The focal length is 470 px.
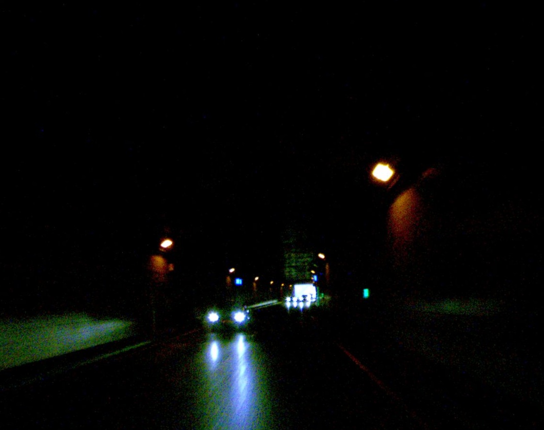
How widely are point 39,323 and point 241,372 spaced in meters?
5.23

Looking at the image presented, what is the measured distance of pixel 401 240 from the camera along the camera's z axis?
10.9 meters

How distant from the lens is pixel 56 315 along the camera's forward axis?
40.0 feet

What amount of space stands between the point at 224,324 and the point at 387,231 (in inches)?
454

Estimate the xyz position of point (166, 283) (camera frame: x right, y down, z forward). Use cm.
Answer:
(-523, 334, 2303)

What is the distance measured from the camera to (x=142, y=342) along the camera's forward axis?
16.2 metres

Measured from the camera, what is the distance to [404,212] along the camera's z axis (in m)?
10.6

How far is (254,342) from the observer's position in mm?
16516

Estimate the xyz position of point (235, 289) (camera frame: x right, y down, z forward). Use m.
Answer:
(-3.76, 7.64, 48.05)

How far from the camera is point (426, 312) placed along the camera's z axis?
8.87 meters

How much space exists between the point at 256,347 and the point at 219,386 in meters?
6.40

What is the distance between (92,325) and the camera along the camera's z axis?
14.3m

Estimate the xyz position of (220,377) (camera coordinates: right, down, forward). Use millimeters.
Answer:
(-1106, 3471, 9708)

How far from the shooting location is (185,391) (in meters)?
8.16

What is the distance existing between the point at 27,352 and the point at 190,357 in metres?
4.17

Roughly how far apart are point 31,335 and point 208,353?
4994mm

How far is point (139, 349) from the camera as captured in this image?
50.5 ft
